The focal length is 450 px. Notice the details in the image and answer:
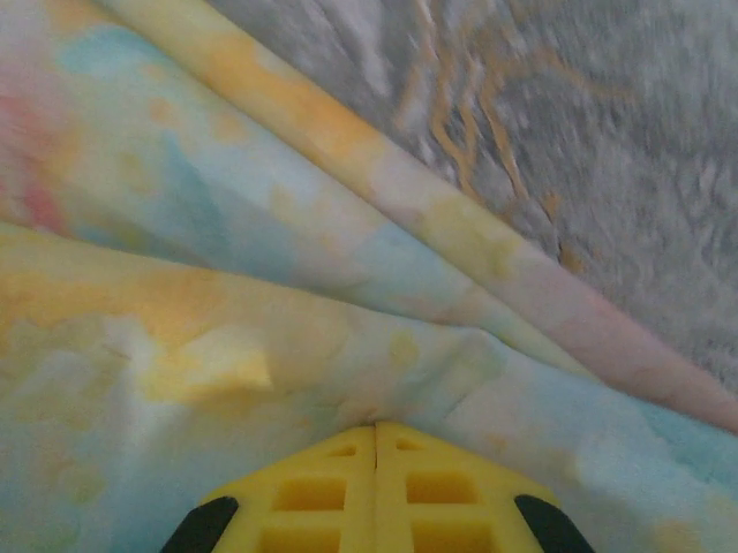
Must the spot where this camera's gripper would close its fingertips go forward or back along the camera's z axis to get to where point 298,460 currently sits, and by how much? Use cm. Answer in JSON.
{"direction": "back", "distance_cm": 1.8}

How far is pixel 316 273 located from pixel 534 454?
0.189 feet

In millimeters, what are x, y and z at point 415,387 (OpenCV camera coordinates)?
(9, 23, 92)

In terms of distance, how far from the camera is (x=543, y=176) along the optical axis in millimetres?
93

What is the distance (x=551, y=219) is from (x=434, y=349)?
1.42 inches

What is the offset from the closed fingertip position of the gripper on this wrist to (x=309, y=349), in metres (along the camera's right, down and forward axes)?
(-0.014, -0.020, 0.000)

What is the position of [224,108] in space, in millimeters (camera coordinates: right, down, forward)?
(-34, -39, 105)

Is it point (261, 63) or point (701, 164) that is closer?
point (701, 164)

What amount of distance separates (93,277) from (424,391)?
0.257 ft

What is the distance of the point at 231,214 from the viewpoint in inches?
4.02

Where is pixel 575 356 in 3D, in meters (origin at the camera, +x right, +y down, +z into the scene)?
(0.042, 0.016, 0.092)

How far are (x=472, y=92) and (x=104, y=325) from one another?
9.6cm

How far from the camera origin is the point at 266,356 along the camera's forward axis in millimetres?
95

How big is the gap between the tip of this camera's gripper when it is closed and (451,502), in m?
0.02

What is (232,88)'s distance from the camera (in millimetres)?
107

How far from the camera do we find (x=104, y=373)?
0.332 feet

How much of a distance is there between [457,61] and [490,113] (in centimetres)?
1.4

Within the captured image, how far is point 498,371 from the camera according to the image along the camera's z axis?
89 mm

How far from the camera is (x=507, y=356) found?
90 millimetres

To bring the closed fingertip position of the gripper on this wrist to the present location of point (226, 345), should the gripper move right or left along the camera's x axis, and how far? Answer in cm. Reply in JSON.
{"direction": "left", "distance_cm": 3.2}

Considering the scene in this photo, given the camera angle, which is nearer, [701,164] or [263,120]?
[701,164]

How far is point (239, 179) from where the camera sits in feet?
0.33

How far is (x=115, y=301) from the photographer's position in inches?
3.93

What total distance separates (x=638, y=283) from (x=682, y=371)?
0.062 ft
